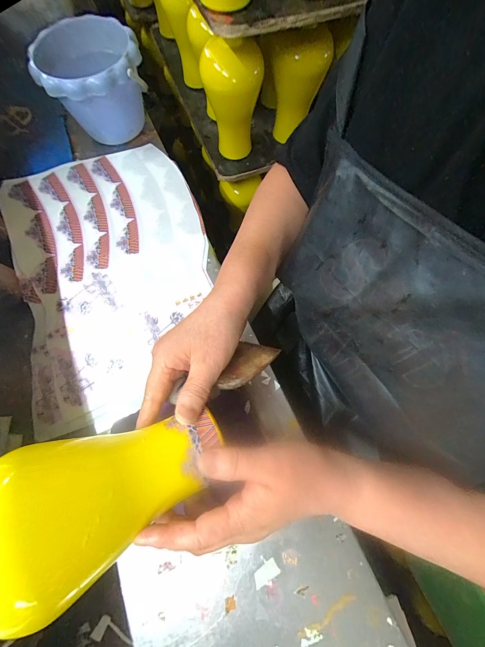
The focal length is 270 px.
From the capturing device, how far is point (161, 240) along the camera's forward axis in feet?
1.328

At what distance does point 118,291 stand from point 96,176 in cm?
22.7

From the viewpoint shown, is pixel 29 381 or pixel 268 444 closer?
pixel 268 444

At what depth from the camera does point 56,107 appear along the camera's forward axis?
0.470 metres

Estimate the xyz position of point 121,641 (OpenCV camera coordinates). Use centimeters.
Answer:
(-12.2, 32.1, 26.8)

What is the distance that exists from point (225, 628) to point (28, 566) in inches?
8.88

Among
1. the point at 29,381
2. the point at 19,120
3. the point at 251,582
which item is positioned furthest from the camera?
the point at 19,120

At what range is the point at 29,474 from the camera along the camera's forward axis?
182mm

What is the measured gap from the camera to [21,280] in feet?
1.225

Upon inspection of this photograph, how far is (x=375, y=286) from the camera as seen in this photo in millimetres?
204

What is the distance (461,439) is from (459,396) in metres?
0.035

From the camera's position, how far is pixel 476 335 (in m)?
0.169

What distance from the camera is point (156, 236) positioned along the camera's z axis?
409mm

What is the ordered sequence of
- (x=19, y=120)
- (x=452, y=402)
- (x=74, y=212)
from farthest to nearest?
(x=19, y=120)
(x=74, y=212)
(x=452, y=402)

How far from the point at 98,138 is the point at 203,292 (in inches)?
13.96

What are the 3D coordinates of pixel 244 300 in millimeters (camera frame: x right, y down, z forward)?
(2, -22, 245)

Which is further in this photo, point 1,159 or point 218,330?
point 1,159

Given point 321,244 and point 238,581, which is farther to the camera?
point 238,581

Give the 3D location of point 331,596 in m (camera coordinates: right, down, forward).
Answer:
(0.091, 0.281, 0.273)

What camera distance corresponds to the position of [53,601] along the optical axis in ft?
0.508

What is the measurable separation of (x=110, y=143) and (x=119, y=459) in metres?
0.529

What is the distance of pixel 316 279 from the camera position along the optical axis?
0.245m

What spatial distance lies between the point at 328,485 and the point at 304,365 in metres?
0.194
